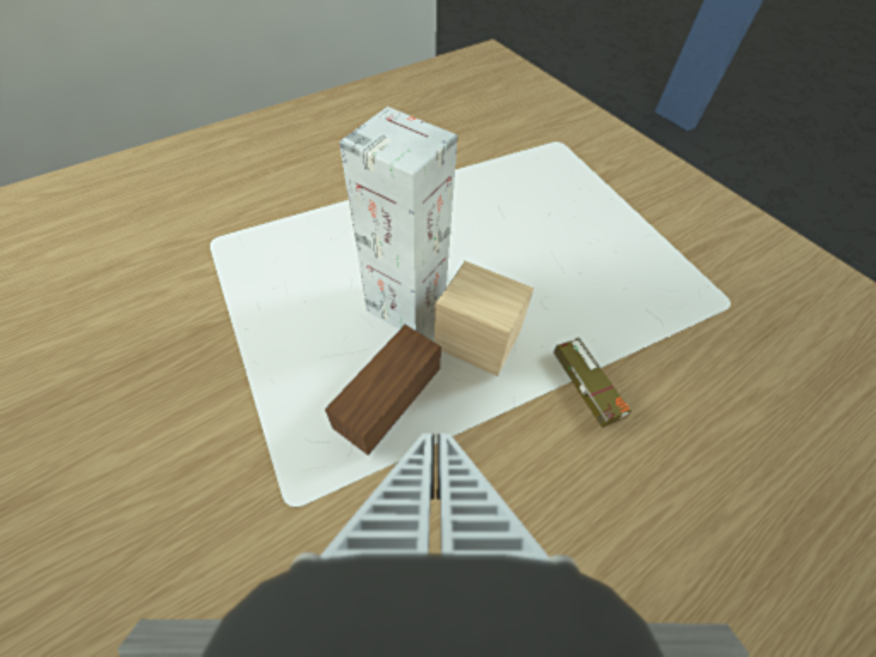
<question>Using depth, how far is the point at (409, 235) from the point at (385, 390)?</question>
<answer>Approximately 9.1 cm</answer>
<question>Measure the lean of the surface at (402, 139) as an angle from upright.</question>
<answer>Approximately 90 deg</answer>
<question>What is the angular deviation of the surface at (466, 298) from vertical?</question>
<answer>Approximately 90 deg</answer>
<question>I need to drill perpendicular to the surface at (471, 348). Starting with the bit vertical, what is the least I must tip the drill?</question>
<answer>Approximately 90 deg</answer>
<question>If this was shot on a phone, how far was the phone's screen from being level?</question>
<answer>Approximately 35 deg</answer>
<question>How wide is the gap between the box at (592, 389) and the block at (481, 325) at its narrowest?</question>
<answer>Approximately 2.7 cm</answer>
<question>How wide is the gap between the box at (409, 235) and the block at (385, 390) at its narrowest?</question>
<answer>Approximately 0.9 cm</answer>
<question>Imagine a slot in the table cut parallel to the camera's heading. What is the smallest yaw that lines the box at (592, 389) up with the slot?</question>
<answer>Approximately 25 deg</answer>
